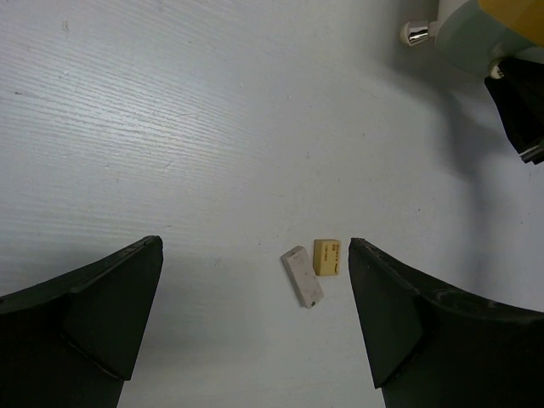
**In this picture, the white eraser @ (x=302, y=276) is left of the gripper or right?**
right

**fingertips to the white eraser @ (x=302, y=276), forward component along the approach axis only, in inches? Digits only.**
2.2

